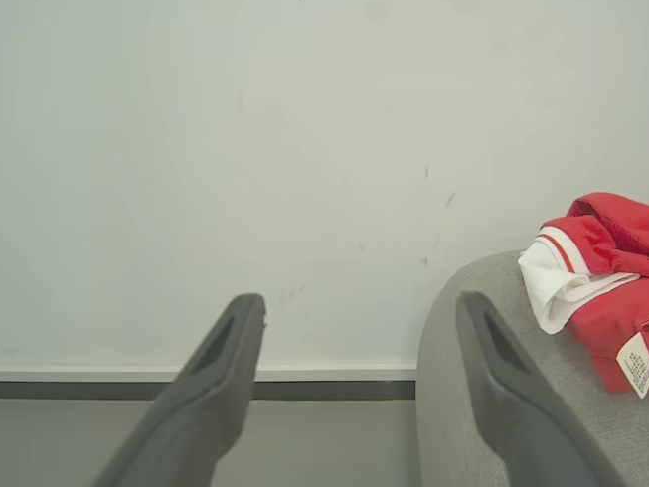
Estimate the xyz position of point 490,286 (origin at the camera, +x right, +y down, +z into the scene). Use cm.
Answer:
(16.2, 4.2, 45.8)

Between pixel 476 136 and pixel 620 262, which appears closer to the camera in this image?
pixel 620 262

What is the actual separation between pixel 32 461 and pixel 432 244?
69.0 cm

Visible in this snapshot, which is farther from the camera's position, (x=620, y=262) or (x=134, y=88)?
(x=134, y=88)

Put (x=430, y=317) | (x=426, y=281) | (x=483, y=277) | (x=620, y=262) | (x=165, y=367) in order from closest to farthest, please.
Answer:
(x=620, y=262) < (x=483, y=277) < (x=430, y=317) < (x=426, y=281) < (x=165, y=367)

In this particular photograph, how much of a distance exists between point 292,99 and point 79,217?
355mm

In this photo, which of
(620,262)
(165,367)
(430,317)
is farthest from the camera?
(165,367)

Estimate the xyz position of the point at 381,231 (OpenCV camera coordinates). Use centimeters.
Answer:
(7.9, -1.7, 67.8)

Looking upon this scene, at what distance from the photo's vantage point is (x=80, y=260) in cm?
76.0

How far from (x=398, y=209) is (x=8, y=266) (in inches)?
23.50

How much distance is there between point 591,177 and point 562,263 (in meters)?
0.339

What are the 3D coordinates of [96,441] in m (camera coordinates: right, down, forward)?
(-0.361, 0.315, 0.774)

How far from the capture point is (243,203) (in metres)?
0.692

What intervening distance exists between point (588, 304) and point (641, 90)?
39.7 centimetres

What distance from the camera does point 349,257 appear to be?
2.295 ft

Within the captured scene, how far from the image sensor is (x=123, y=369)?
2.706 feet

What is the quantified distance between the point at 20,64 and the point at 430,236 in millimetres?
568

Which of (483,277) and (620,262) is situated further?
(483,277)

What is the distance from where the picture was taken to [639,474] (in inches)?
9.45

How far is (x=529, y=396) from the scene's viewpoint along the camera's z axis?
77mm

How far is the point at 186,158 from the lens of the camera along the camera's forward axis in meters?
0.679

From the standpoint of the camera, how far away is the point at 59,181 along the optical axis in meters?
0.716

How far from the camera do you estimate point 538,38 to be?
1.856 ft
